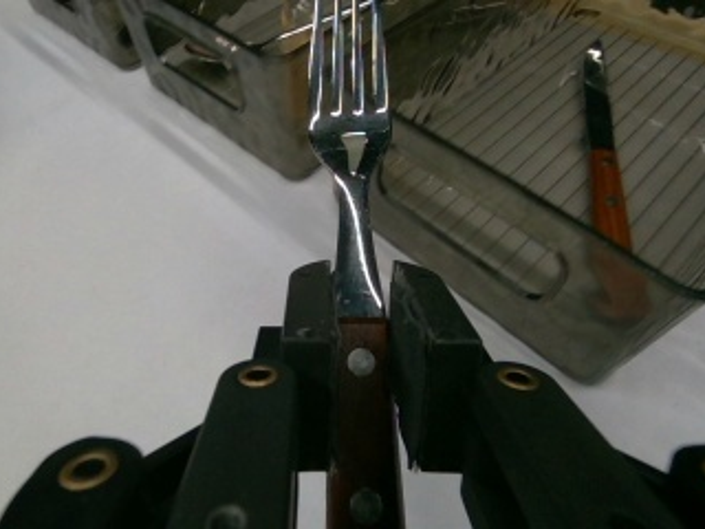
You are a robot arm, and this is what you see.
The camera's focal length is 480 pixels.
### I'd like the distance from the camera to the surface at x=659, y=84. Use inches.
12.0

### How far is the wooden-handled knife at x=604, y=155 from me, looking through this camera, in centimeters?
25.8

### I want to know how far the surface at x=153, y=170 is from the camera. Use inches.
10.7

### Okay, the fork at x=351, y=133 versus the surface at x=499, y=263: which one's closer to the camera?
fork at x=351, y=133

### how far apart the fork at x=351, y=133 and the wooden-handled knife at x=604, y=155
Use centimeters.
19.3

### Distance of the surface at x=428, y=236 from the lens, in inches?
8.2

